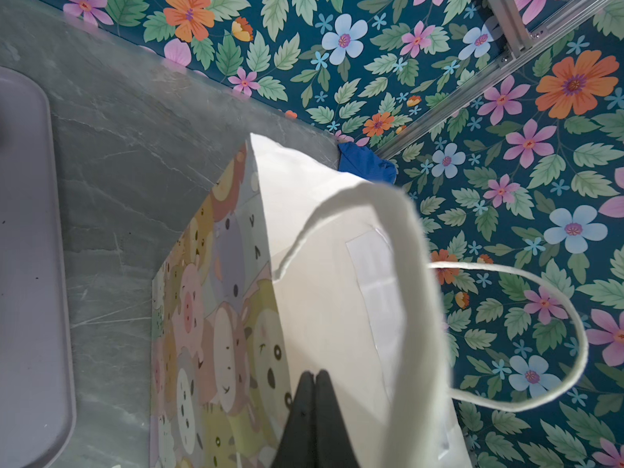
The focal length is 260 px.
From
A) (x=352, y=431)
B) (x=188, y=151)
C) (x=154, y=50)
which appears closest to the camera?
(x=352, y=431)

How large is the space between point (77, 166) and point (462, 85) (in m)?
0.790

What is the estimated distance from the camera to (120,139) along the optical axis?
1.174 feet

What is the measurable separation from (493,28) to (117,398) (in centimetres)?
83.8

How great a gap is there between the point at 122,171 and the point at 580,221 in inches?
30.96

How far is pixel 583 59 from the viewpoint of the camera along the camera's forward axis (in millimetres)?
510

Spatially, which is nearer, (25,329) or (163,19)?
(25,329)

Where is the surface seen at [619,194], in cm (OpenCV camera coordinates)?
(55.6, -6.6, 46.1)

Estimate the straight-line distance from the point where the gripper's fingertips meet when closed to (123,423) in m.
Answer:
0.285

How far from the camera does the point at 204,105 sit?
1.522 ft

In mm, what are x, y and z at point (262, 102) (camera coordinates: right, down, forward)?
(-111, -274, 588)

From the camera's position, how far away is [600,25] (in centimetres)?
49.6

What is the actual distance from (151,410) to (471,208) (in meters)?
0.720

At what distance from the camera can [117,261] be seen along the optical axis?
0.308 meters

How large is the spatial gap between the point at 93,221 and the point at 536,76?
0.847 metres

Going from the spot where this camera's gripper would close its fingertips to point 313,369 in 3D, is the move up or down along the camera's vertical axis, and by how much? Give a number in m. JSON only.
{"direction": "down", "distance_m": 0.020}

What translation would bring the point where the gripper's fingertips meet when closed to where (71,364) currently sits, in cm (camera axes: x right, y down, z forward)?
(-22.8, 6.3, 15.6)

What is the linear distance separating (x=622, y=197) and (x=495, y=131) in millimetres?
260

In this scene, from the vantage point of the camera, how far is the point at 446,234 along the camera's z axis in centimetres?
69.0

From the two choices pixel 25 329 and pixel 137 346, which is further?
pixel 137 346

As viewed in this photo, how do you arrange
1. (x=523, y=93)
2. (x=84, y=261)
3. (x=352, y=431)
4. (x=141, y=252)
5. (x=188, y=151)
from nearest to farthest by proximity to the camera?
(x=352, y=431)
(x=84, y=261)
(x=141, y=252)
(x=188, y=151)
(x=523, y=93)

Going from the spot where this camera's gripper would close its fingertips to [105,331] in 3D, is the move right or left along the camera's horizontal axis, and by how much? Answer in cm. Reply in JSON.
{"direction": "left", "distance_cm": 21.9}

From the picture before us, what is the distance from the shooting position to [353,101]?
0.638m

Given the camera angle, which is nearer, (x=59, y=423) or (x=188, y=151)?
(x=59, y=423)

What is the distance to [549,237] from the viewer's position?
53.2 centimetres

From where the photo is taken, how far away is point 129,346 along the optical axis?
288mm

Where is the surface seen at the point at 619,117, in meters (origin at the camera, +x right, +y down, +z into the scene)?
(0.561, -0.198, 0.468)
